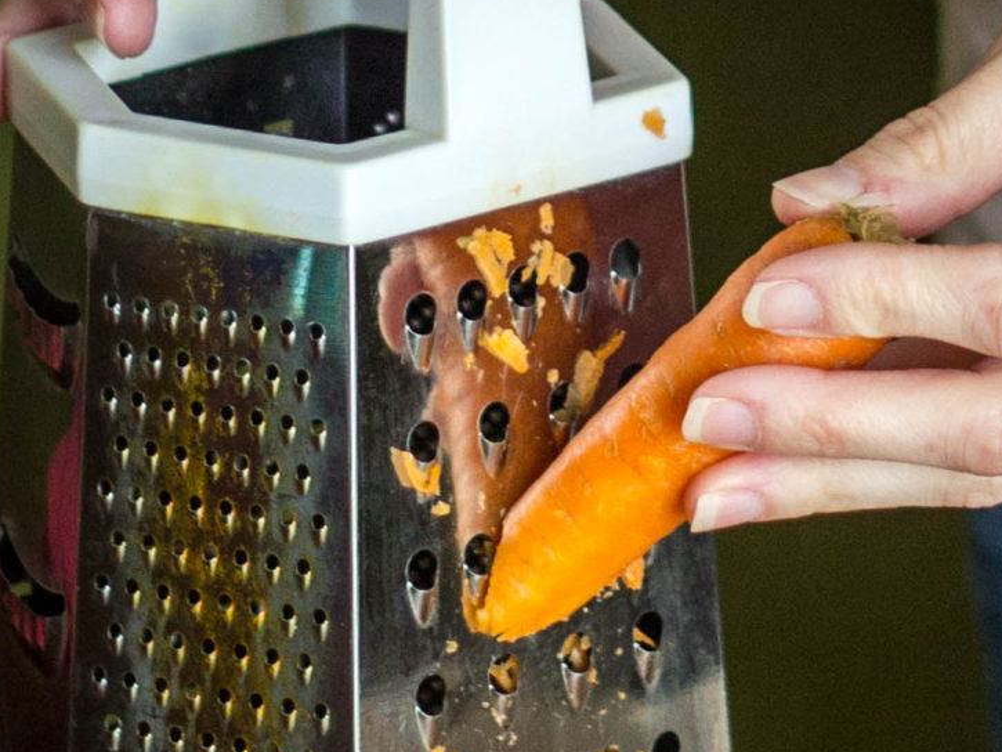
1. Tell me the distance from the viewpoint to the spot at (73, 140). Reply in plain English.
About 578 millimeters from the camera.
2. i need the depth for the white plastic grater top near (454, 8)
Reply in plain English.
It's 565 millimeters away.
3. If I'm looking through this camera, how far away is the box grater near (325, 512)? Reply in plain English.
Somewhere near 577 millimeters.
4. Looking at this photo, what's the depth of the spot at (845, 427)? Reply in plain English.
The spot at (845, 427) sits about 552 millimeters away.
